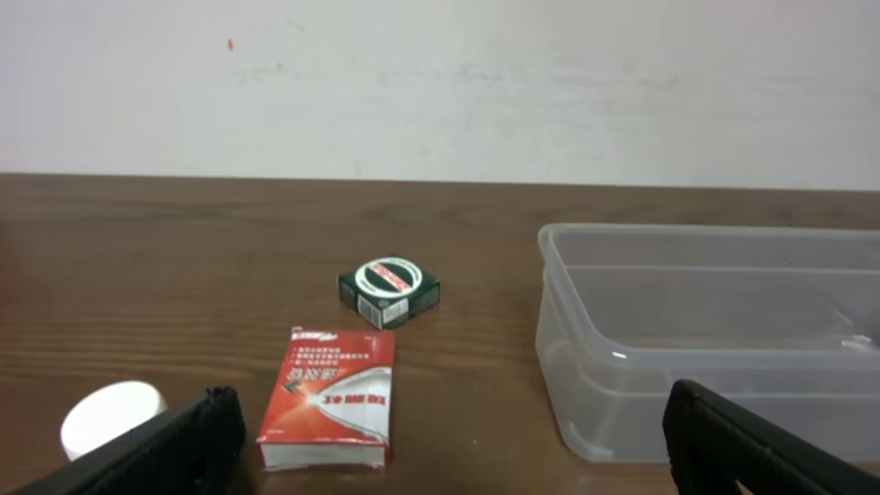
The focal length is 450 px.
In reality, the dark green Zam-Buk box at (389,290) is 7 cm wide.
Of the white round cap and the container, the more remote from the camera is the container.
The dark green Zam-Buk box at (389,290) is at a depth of 36 cm.
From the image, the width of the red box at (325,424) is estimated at 7 cm.
